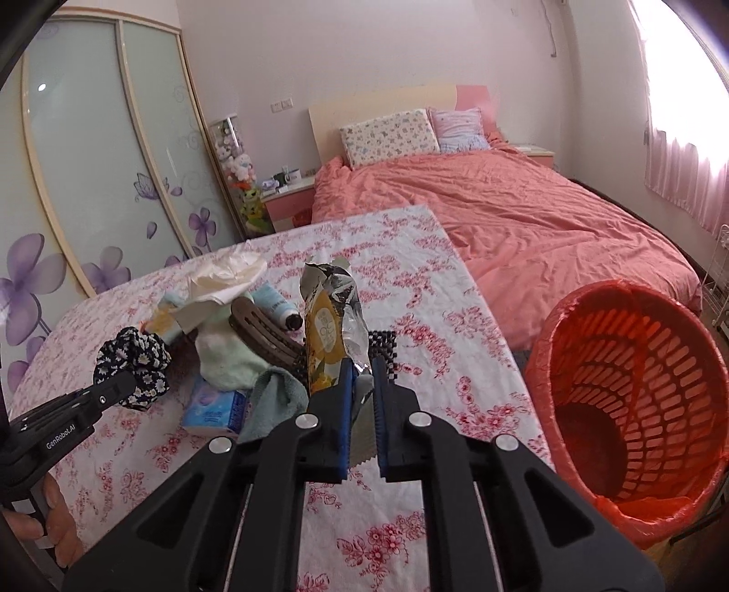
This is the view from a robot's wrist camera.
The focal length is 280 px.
What's the depth of the point at column 265, row 321 in this frame? Answer in cm. 24.2cm.
The point at column 375, row 105 from the point at column 514, row 329, distance? Answer in cm. 197.4cm.
Do you think the point at column 375, row 105 or the point at column 290, row 309 is closer to the camera? The point at column 290, row 309.
Which sits further from the lens, the point at column 248, row 153 or the point at column 514, row 329? The point at column 248, row 153.
depth from camera for the point at column 572, row 383
Answer in cm. 31.0cm.
Is the point at column 133, row 366 out past 8cm from the camera? Yes.
